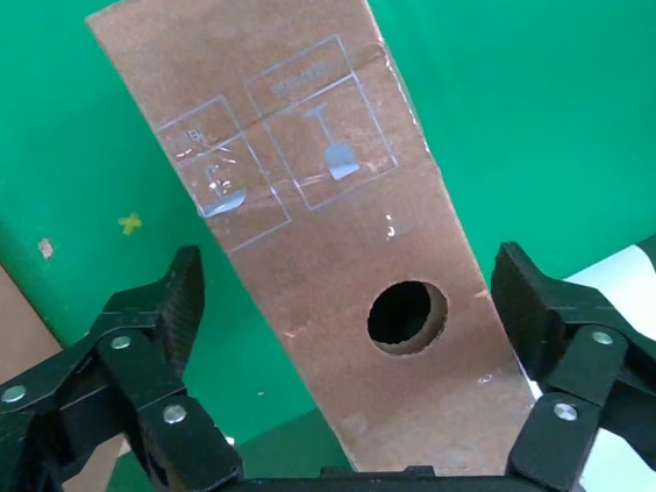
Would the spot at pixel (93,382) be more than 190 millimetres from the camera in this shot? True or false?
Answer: false
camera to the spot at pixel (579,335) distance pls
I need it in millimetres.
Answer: 112 millimetres
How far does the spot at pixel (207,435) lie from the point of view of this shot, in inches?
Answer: 3.3 inches
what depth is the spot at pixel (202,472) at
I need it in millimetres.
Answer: 78 millimetres
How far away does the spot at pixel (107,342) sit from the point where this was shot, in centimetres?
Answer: 11.1 centimetres
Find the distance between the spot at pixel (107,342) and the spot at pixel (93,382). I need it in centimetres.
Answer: 0.9 centimetres
